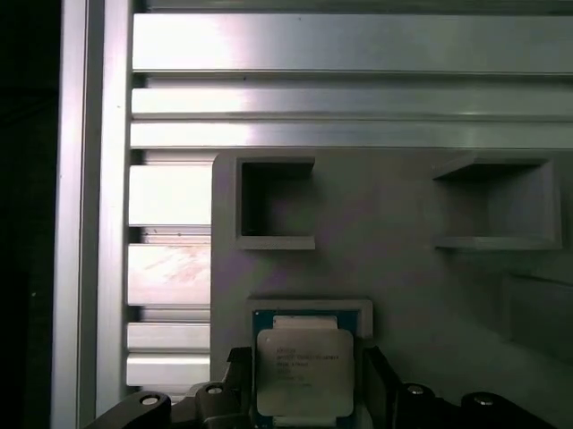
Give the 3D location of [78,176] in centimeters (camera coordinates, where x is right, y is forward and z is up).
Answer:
(-10.5, 17.9, 2.1)

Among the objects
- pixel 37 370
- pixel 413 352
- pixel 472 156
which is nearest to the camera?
pixel 472 156

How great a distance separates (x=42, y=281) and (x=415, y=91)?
114.6 centimetres

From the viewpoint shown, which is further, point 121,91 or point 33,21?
point 33,21

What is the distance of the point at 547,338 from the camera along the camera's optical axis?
145 millimetres

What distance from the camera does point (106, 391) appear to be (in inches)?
6.95

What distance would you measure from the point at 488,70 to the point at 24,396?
130.8 centimetres

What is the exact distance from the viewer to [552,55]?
0.182 metres

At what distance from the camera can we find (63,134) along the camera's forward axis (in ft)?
0.591

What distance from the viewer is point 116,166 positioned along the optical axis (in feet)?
0.593

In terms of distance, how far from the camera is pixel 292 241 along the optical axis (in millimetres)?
134

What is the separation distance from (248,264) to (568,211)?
160 millimetres

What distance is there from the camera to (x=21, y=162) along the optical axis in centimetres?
101.5

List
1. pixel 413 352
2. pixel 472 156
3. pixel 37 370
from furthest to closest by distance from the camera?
pixel 37 370 → pixel 413 352 → pixel 472 156

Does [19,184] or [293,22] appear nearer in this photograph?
[293,22]

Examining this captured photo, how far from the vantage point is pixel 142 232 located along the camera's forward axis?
18.2cm

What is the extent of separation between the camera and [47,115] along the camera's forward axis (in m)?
1.018

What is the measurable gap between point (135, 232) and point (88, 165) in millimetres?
42

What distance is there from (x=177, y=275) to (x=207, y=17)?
0.134 m

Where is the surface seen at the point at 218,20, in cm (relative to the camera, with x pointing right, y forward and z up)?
(-3.4, 18.3, 10.3)

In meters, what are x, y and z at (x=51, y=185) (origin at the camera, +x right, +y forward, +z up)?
(-0.672, 1.014, 0.094)

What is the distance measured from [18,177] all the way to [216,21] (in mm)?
1109
